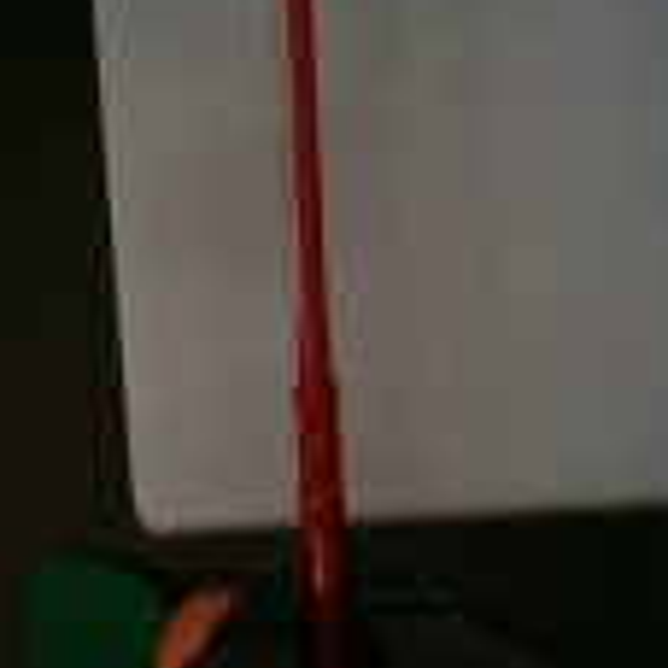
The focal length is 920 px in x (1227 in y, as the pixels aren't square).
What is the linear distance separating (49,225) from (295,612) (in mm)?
210

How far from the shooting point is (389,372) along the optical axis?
0.249m

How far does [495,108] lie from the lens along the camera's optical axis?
0.240 meters

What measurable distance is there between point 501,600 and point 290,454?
6.6cm

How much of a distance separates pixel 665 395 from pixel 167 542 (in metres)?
0.145

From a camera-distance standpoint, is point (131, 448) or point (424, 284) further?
point (131, 448)

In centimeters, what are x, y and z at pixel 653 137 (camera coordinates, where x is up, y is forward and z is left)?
(3.4, 22.6, -7.5)

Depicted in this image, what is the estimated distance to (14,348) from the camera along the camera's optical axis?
0.299 metres

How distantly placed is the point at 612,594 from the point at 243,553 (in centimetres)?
10.4

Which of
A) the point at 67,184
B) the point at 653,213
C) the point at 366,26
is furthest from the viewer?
the point at 67,184

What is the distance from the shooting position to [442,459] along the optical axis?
0.799 ft

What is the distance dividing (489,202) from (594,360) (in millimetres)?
40

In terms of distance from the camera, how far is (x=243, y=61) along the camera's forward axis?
0.267 metres

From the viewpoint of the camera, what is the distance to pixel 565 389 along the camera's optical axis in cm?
23.2

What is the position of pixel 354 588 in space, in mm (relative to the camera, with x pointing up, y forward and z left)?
(-24, 114, -3)

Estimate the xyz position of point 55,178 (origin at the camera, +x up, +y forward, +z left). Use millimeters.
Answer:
(37, 293, 89)

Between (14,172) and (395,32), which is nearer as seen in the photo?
(395,32)

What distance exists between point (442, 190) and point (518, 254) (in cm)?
2.4

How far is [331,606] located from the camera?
4.49 inches

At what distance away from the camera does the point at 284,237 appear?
262 millimetres

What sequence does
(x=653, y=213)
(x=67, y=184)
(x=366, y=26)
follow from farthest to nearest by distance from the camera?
(x=67, y=184) → (x=366, y=26) → (x=653, y=213)

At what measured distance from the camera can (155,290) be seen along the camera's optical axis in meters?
0.278
